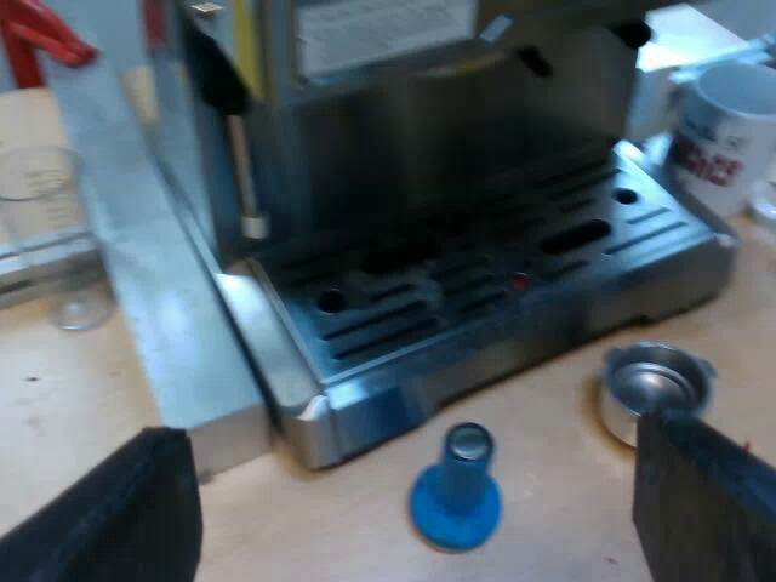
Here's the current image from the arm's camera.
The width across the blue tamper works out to 45 millimeters.
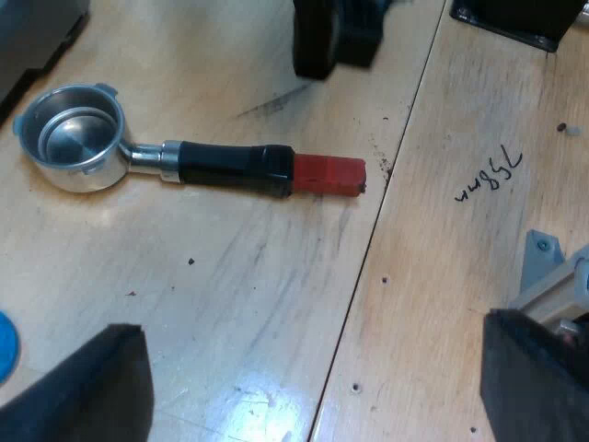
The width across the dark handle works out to 26 millimeters.
